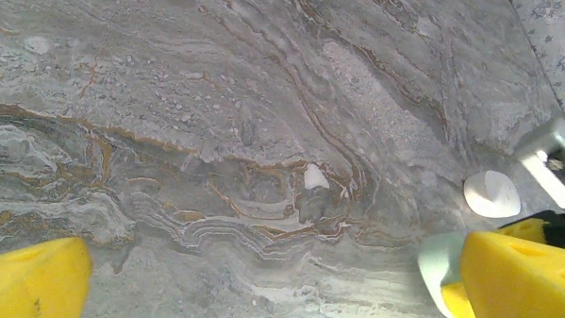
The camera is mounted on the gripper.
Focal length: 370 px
Operator check: the tiny white earbud at (491, 194) left or right of TCP?
Right
Distance the end effector must still advance to draw even with the tiny white earbud at (491, 194)?
0.200 m
